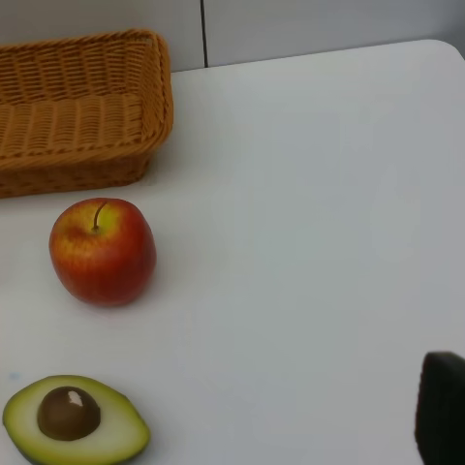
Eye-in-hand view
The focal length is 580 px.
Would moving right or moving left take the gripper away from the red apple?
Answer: right
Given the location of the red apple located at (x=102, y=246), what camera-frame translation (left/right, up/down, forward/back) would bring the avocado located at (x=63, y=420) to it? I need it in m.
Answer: right by 0.016; up by 0.103; forward by 0.057
